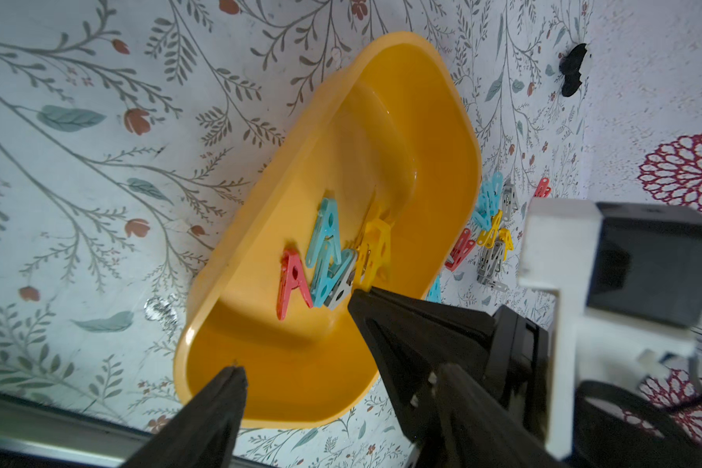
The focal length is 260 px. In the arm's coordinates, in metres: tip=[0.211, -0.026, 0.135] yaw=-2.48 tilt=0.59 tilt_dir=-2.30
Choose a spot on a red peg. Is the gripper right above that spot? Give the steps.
Red peg: at (468, 246)
Where the gripper would land: (254, 252)
Gap right in the image ≈ 0.290 m
Gap up in the image ≈ -0.071 m (measured in the arm's xy plane; from this camera angle, the point appears above the landing spot)
Image right, in the arm's axes = (cos(yaw), sin(yaw)) = (cos(-2.48), sin(-2.48)) = (-0.789, -0.614)
Image up, in the arm's axes = (-sin(yaw), cos(yaw)) = (0.614, -0.789)
Move = gap right × image right + gap up × image up = 0.290 × (-0.789, -0.614) + (-0.071) × (0.614, -0.789) = (-0.272, -0.122) m
Target = tip + move = (0.211, -0.026) + (-0.272, -0.122) = (-0.061, -0.148) m
Length of the move = √((-0.272)² + (-0.122)²) = 0.298 m
Lined up (within 0.02 m)? 0.298 ≥ 0.02, so no
